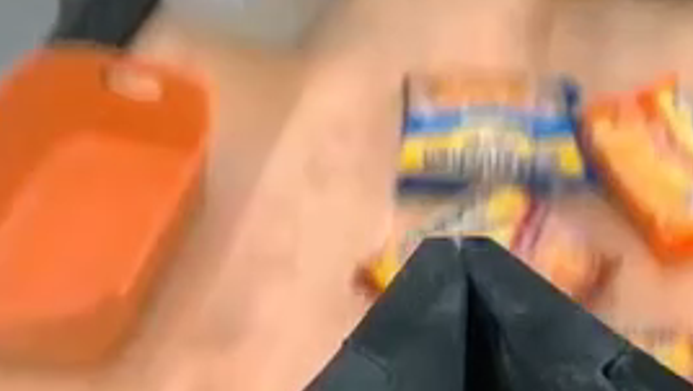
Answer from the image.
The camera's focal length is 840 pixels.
In this photo, does point (611, 99) lie less than 100 centimetres from the point the shot was taken from?
(A) Yes (B) No
Answer:
(A) Yes
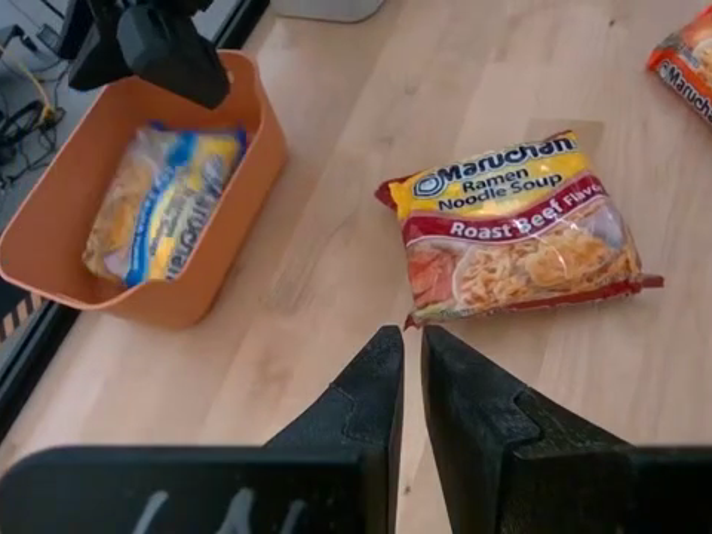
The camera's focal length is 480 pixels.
In this photo, does point (273, 414) lie less than 12 centimetres from the point the shot was taken from?
(A) Yes (B) No
Answer:
(B) No
